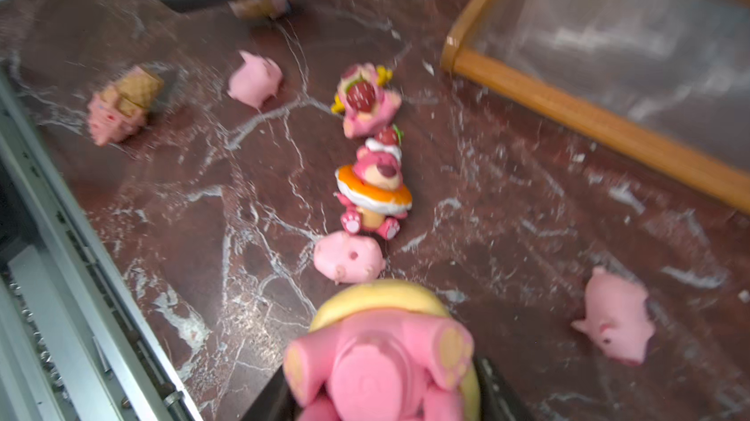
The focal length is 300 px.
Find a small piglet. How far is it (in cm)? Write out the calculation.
Position in the image: (616, 323)
Edge pixels: (603, 351), (632, 282)
Span in the image = √((632 - 603)² + (351 - 282)²) = 75 px
True span ≈ 4.2 cm
Depth = focal length · true span / span in the image = 300 · 4.2 / 75 = 16.8 cm
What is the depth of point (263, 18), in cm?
31.5
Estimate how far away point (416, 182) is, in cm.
23.9
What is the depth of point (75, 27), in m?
0.339
